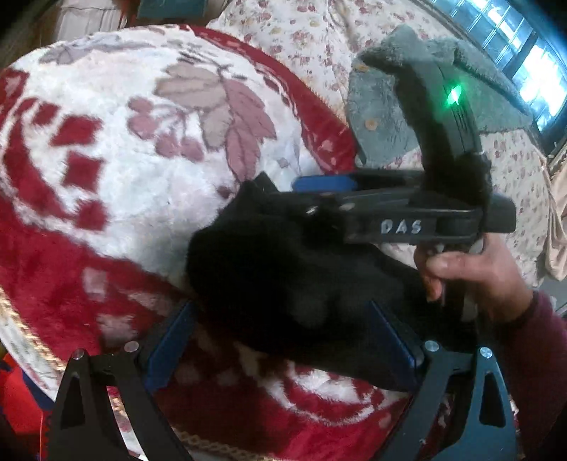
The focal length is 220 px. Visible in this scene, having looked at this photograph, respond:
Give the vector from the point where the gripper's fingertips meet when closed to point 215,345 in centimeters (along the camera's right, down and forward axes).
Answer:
(-4.5, 4.0, 0.1)

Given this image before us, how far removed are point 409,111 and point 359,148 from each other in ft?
0.881

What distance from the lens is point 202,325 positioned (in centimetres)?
13.3

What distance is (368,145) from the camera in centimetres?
36.1

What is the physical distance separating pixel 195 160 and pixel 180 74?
101 millimetres

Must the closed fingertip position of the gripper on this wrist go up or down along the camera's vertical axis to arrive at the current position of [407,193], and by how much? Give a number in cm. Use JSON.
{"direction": "up", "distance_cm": 5.9}

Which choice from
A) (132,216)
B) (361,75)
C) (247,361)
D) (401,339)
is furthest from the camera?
(361,75)

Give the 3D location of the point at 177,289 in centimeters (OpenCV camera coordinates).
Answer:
(-6.7, 3.4, 12.7)

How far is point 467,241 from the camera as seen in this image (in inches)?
3.67

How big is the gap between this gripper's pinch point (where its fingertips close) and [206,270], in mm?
50

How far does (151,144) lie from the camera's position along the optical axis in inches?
4.44

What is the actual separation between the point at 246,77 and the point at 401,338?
0.987 ft

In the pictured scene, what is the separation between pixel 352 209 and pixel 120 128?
0.147 meters

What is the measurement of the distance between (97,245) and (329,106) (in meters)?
0.428

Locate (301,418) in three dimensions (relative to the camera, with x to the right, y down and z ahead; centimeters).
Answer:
(1.5, 13.4, 11.9)

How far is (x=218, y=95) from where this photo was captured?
0.553 feet

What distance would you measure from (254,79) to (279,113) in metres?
0.061

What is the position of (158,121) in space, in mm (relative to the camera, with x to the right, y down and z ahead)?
(-85, -81, 118)

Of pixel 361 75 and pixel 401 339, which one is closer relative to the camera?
pixel 401 339

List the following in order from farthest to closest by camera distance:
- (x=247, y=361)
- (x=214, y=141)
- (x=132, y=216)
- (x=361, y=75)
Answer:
(x=361, y=75)
(x=214, y=141)
(x=247, y=361)
(x=132, y=216)

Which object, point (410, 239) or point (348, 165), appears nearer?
point (410, 239)

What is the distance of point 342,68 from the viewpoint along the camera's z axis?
1.122ft

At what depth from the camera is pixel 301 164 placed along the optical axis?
31.0 centimetres

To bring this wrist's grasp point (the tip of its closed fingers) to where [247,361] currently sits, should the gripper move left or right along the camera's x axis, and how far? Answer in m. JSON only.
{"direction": "left", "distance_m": 0.024}

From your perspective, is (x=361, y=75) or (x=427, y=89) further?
(x=361, y=75)

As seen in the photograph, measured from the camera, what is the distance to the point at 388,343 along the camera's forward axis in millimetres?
84

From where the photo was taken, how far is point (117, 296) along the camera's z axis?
89 millimetres
